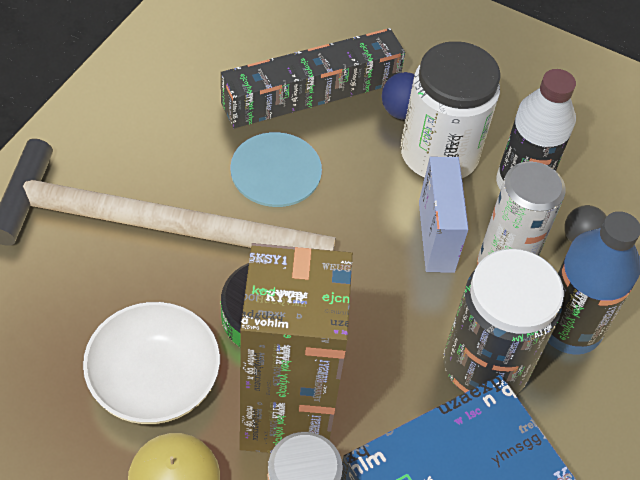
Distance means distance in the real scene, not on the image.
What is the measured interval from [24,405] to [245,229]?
0.830ft

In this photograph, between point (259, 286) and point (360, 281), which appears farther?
point (360, 281)

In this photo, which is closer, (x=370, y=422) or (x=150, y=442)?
(x=150, y=442)

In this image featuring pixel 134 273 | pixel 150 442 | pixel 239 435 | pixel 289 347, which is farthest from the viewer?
pixel 134 273

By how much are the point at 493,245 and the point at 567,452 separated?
0.634 feet

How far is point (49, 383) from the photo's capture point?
93.0 cm

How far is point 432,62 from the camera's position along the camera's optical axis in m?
1.00

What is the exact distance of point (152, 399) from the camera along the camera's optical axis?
92.4 centimetres

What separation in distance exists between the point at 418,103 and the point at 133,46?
34.0cm

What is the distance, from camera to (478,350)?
0.88 m

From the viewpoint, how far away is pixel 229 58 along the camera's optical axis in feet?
3.80

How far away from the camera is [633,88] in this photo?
117.2 centimetres

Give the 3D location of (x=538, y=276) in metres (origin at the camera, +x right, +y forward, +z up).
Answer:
(0.176, 0.863, -0.029)

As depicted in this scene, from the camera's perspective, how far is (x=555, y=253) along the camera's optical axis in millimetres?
1042

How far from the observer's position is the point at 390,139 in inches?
43.67

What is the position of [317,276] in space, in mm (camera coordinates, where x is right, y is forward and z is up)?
(-2, 763, -26)

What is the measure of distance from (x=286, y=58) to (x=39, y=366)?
397mm
